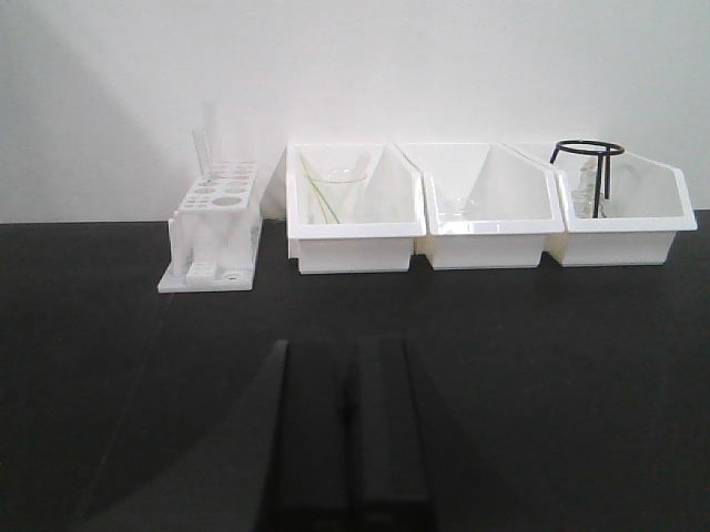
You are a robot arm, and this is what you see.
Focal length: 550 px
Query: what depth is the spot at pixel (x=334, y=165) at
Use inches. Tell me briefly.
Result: The spot at pixel (x=334, y=165) is at a depth of 31.1 inches.
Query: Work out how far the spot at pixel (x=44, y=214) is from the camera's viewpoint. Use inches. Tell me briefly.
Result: In this image, the depth of the spot at pixel (x=44, y=214) is roughly 31.0 inches.
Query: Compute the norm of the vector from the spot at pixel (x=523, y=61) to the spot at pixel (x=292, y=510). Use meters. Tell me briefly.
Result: The spot at pixel (x=523, y=61) and the spot at pixel (x=292, y=510) are 0.798 meters apart.
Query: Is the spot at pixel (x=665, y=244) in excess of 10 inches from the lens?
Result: yep
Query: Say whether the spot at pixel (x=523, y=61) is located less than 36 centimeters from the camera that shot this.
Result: nope
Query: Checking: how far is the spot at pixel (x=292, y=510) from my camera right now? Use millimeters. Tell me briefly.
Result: Looking through the camera, the spot at pixel (x=292, y=510) is about 74 millimeters away.
